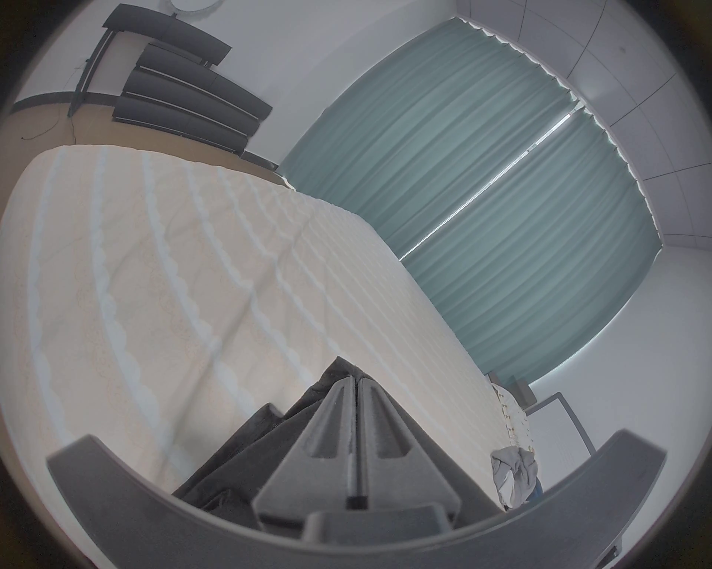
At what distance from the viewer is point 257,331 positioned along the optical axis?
0.669ft

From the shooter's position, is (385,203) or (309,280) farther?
(385,203)

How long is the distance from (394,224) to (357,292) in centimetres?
126.3

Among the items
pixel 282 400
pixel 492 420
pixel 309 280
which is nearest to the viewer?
pixel 282 400

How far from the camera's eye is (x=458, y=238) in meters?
1.391

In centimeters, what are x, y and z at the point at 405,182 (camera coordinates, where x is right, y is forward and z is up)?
(41.9, 146.4, 85.6)

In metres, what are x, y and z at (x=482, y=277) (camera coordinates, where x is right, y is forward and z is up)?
(1.016, 1.369, 0.061)

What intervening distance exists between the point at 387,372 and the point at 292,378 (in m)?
0.204

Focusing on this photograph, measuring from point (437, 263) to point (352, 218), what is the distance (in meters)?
0.862

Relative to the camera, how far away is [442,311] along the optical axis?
152.7 cm

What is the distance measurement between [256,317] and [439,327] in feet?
3.082

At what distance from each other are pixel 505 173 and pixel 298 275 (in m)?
1.741

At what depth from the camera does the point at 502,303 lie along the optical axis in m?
1.339

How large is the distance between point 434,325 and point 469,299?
78.3 centimetres

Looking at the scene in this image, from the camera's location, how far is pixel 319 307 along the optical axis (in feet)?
1.043

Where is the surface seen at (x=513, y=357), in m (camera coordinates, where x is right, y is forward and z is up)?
(1.430, 1.370, -0.660)

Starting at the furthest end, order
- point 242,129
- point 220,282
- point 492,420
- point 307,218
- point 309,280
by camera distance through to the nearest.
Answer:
point 242,129
point 492,420
point 307,218
point 309,280
point 220,282

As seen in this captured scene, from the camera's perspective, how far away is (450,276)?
4.800 ft

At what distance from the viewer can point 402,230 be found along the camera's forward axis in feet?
5.076

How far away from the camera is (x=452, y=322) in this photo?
1.508m

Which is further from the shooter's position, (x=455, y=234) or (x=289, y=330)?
(x=455, y=234)

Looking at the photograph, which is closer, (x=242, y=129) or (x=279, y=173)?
(x=242, y=129)

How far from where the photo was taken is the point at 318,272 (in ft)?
1.269
